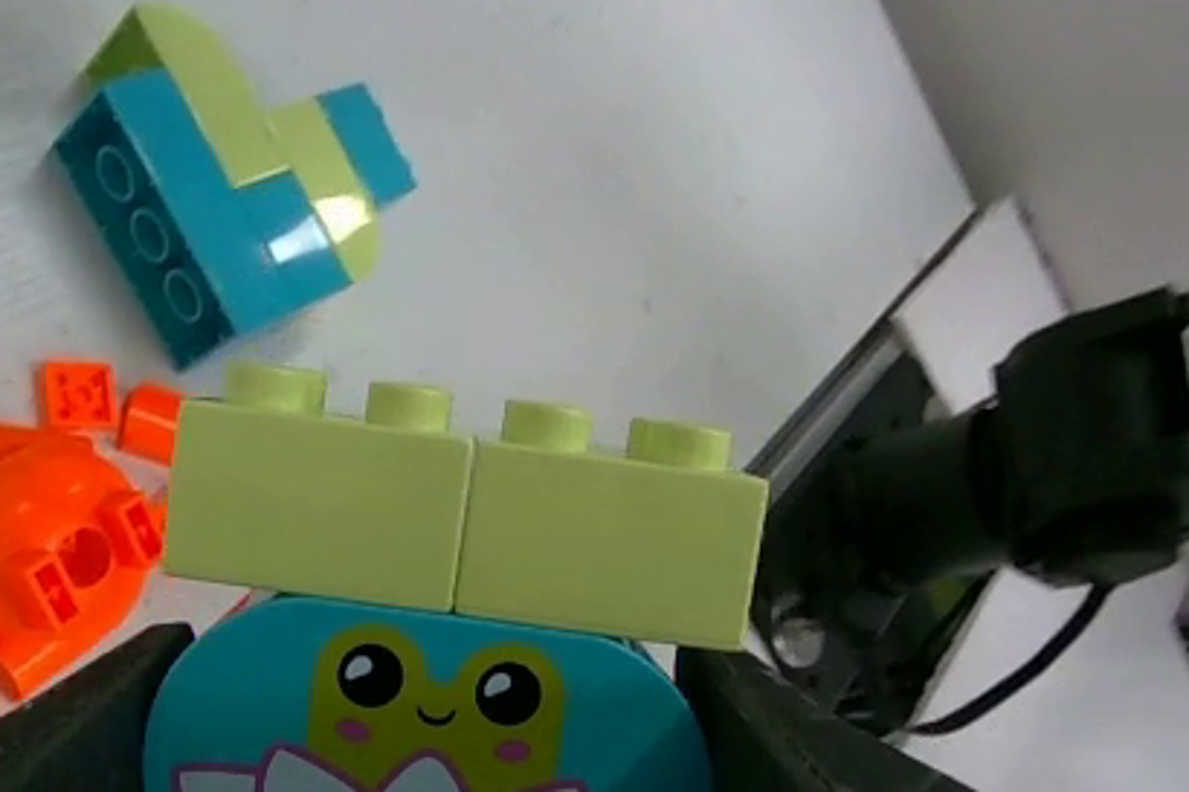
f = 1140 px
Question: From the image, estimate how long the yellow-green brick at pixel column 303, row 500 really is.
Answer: 3.1 cm

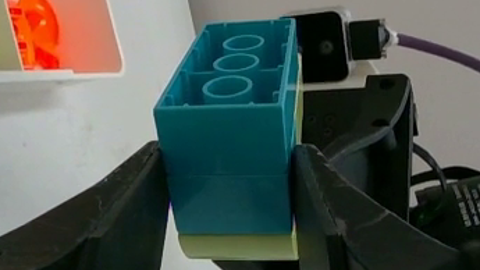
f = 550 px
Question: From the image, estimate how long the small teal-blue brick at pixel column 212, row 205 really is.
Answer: 2.9 cm

